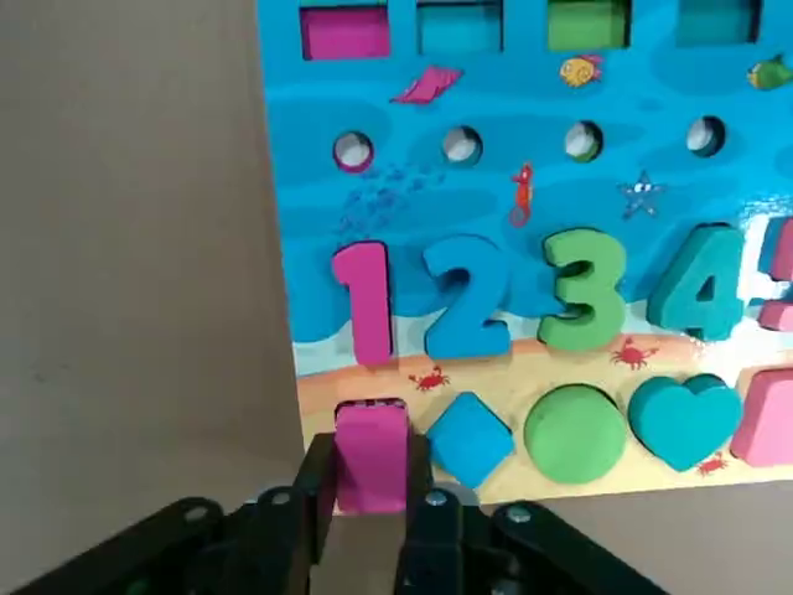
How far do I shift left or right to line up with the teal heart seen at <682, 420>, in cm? right 10.7 cm
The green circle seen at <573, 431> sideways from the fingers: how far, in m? right 0.068 m
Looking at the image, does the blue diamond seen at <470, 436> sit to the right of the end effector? yes
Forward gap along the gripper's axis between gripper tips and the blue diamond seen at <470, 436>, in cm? 1.0 cm
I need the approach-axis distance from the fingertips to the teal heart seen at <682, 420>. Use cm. 1.3 cm
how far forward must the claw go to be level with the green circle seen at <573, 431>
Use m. 0.012 m
